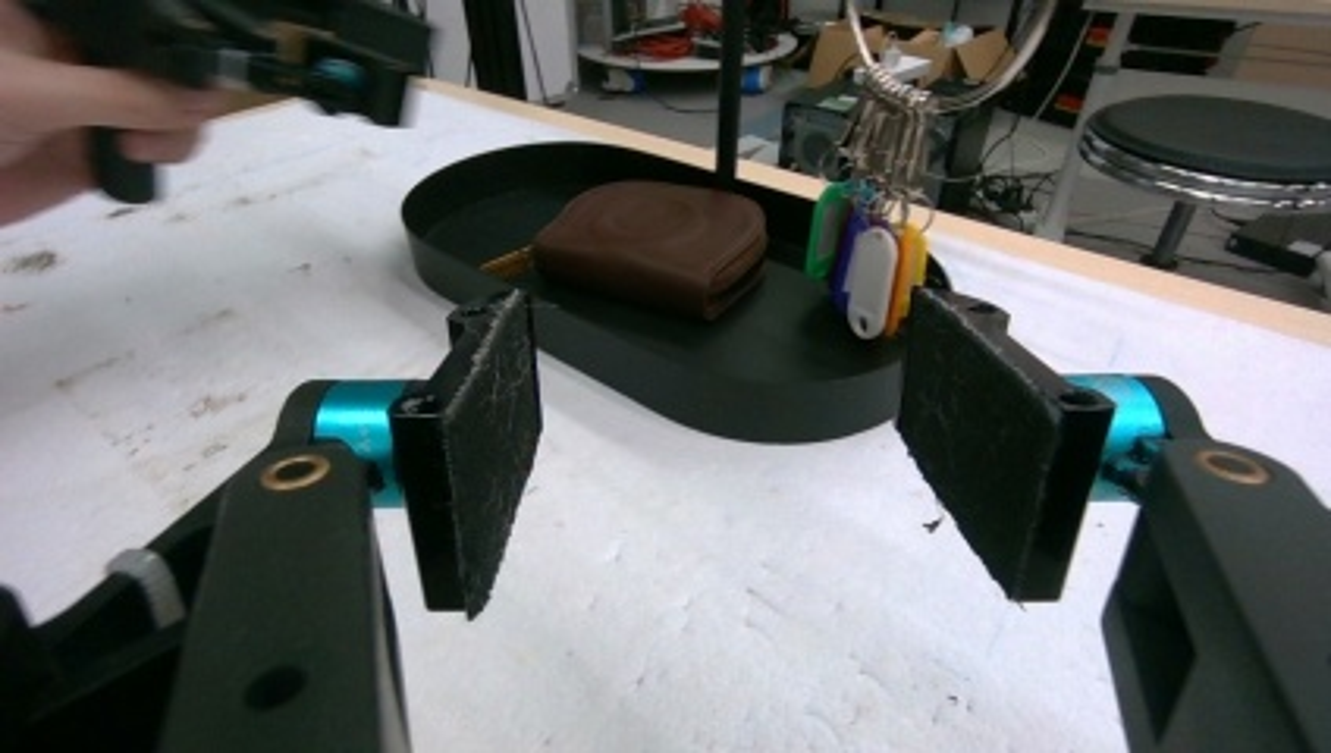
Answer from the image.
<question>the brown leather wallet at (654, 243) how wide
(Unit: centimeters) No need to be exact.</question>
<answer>approximately 11 cm</answer>
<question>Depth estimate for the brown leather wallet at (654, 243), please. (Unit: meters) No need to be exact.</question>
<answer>approximately 0.33 m</answer>
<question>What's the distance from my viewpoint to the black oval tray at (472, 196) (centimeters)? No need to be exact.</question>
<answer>approximately 42 cm</answer>
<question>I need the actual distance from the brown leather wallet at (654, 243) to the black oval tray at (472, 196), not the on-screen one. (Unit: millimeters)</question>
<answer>approximately 158 mm</answer>
